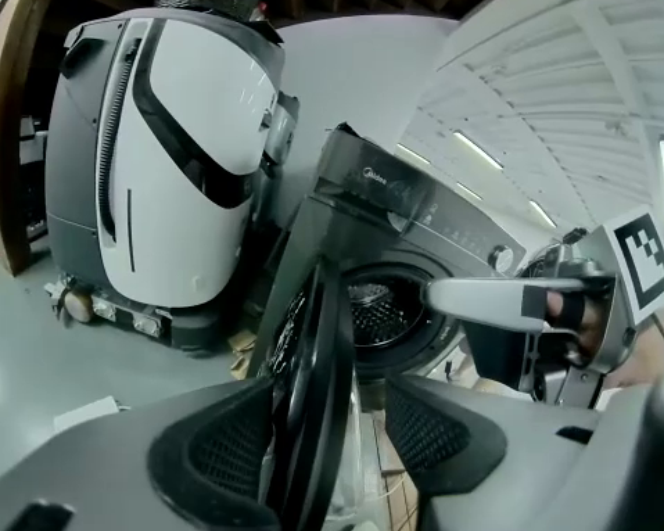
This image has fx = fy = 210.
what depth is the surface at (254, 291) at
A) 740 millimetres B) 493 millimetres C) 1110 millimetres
C
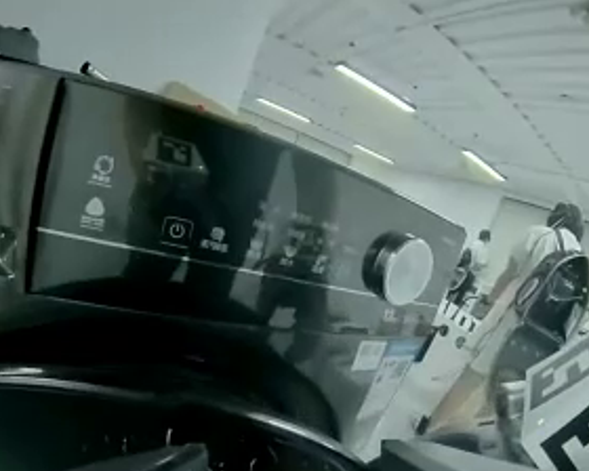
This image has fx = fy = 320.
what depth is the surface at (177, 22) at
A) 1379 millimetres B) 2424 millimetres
A
